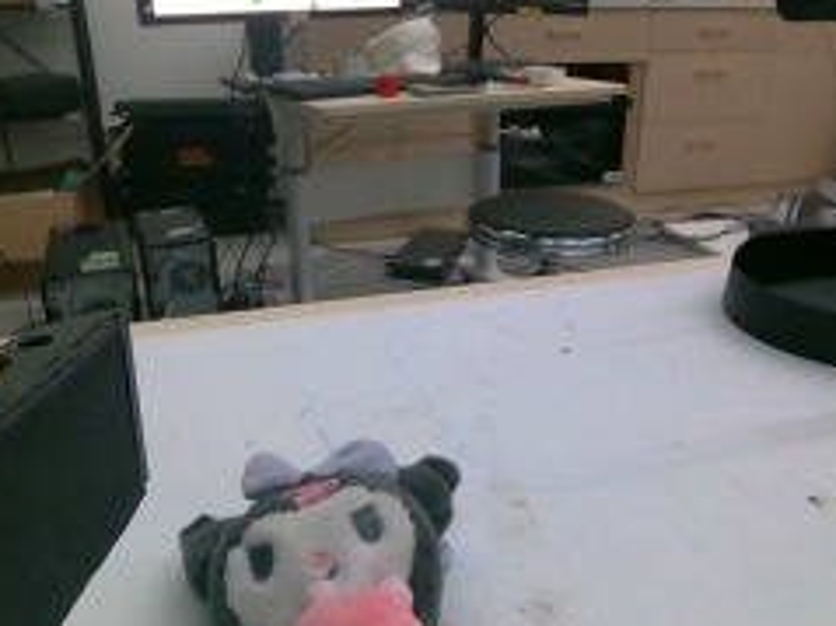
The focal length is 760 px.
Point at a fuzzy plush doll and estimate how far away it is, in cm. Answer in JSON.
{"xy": [316, 571], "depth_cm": 18.7}
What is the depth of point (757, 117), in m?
3.035
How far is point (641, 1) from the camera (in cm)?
273.0
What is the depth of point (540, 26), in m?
2.662
